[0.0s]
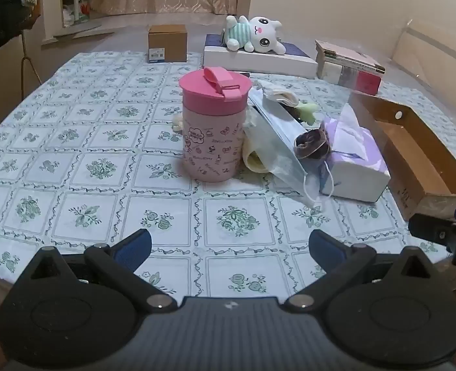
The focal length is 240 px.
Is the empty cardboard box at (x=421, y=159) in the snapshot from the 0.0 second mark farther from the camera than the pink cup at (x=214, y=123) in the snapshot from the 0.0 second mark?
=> yes
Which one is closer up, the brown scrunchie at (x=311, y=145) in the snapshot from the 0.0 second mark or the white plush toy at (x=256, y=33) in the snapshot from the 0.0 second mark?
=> The brown scrunchie is closer.
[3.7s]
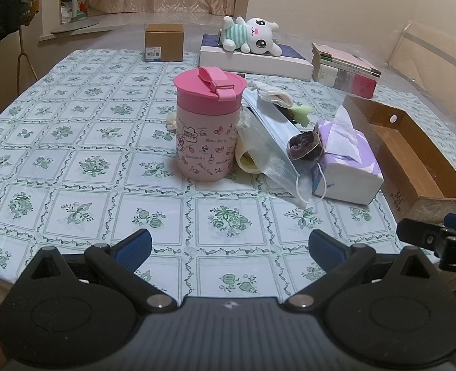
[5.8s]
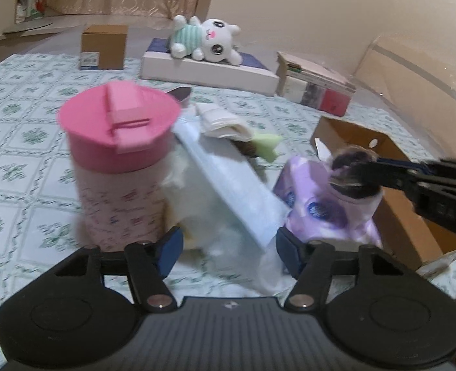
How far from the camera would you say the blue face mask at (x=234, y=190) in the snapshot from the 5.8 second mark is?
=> The camera is 23.1 centimetres from the blue face mask at (x=234, y=190) in the snapshot from the 5.8 second mark.
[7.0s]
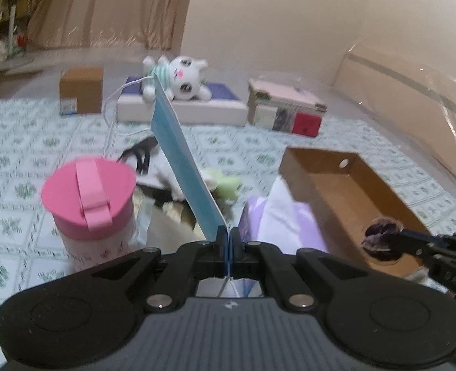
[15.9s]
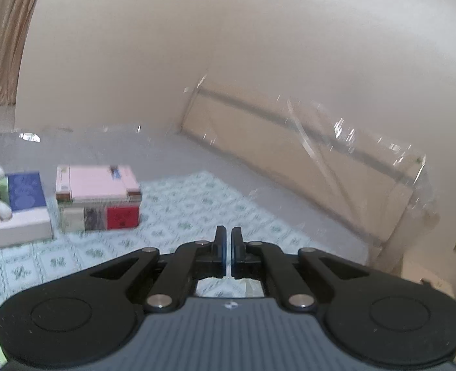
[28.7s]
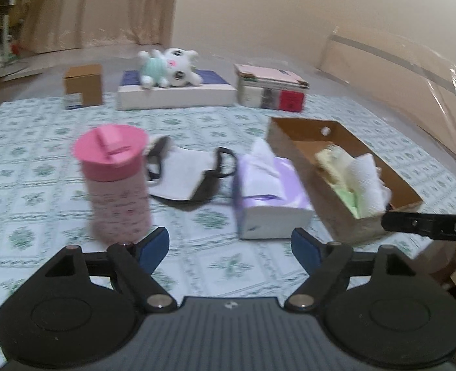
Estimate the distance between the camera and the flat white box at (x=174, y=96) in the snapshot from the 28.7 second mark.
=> Roughly 65.4 centimetres.
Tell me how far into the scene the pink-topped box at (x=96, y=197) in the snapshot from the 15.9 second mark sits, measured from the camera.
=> Depth: 54.7 centimetres.
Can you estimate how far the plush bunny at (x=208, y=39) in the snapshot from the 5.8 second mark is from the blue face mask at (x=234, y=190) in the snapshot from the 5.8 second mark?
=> 45.0 centimetres or so.
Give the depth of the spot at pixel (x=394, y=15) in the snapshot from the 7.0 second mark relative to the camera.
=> The spot at pixel (x=394, y=15) in the snapshot from the 7.0 second mark sits about 108.5 centimetres away.
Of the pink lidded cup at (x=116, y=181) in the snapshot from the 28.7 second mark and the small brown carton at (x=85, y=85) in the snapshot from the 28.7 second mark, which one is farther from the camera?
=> The small brown carton, it's more distant.
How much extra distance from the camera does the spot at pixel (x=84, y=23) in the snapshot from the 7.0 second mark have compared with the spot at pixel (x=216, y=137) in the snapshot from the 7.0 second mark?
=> Around 84.7 centimetres, I think.
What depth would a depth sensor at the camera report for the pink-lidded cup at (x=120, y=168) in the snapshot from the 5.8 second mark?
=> Depth: 14.4 centimetres.
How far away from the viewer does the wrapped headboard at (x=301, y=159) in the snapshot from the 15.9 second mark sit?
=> The camera is 124.8 centimetres from the wrapped headboard at (x=301, y=159) in the snapshot from the 15.9 second mark.
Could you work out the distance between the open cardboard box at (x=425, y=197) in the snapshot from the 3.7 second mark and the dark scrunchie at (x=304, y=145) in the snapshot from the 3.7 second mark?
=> Somewhere around 21.3 centimetres.
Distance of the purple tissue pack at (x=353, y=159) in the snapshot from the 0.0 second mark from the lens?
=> It's about 29.8 centimetres away.
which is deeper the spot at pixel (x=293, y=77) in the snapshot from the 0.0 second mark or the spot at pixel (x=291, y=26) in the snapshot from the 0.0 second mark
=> The spot at pixel (x=291, y=26) in the snapshot from the 0.0 second mark, it's more distant.
